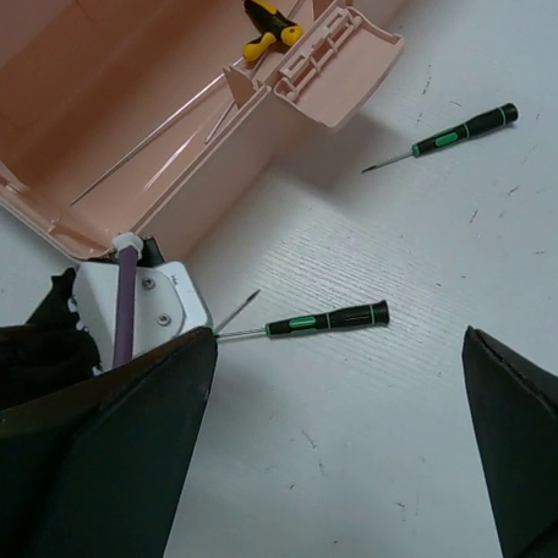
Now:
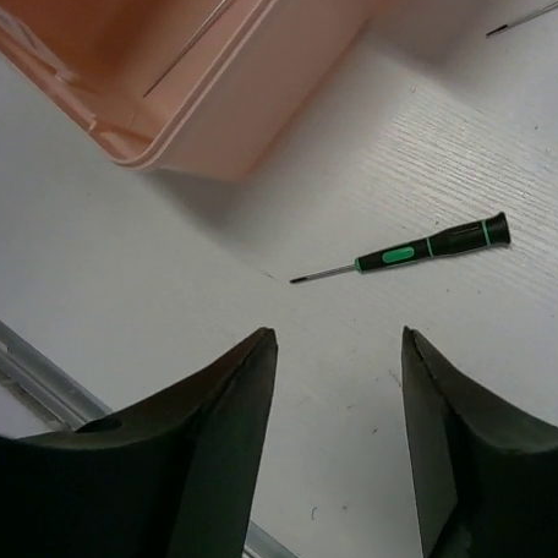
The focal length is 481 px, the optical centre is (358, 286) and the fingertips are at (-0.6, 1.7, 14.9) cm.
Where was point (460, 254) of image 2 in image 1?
[352, 329]
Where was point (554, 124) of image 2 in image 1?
[414, 234]
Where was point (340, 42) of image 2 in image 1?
[253, 172]
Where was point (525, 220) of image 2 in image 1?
[399, 303]
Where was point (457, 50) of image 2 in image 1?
[341, 181]
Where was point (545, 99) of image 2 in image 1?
[406, 217]
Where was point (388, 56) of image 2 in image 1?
[290, 183]
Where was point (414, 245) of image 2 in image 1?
[316, 317]
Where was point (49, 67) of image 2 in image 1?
[1, 179]
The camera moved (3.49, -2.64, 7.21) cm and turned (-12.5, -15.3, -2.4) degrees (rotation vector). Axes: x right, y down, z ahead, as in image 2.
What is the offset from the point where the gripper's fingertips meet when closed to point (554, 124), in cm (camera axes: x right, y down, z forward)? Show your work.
Same point in image 1: (414, 234)
Lens distortion: small, but the shift is too small to rely on once the turn is undone
Estimated depth ≈ 29.2 cm
Right of the camera = (x - centre x) · depth / focal length = (554 - 358) · 29.2 / 481 = 11.9 cm
Down from the camera = (y - centre y) · depth / focal length = (124 - 286) · 29.2 / 481 = -9.8 cm
Offset = (right, down, depth) - fingertips = (11.9, -9.8, 29.2) - (-0.6, 1.7, 14.9) = (12.5, -11.5, 14.3) cm
Between the fingers? no
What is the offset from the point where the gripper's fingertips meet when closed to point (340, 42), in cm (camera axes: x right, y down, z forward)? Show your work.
Same point in image 1: (253, 172)
Lens distortion: small
Corrected for the turn = (253, 172) rotated by (12.5, 15.3, 2.4) degrees = (388, 55)
Disparity in x = 388 - 340 = 48 px
Pixels from centre = 388 - 358 = 30 px
Depth = (focal length · move right - pixels from centre · move ahead) / disparity = (481 · 3.49 - 30 · 7.21) / 48 = (1678.69 - 216.3) / 48 = 1462.39 / 48 = 30.5 cm
Right of the camera ≈ -1.2 cm
Down from the camera ≈ -15.7 cm
Offset = (right, down, depth) - fingertips = (-1.2, -15.7, 30.5) - (-0.6, 1.7, 14.9) = (-0.6, -17.4, 15.6) cm
Between the fingers? no
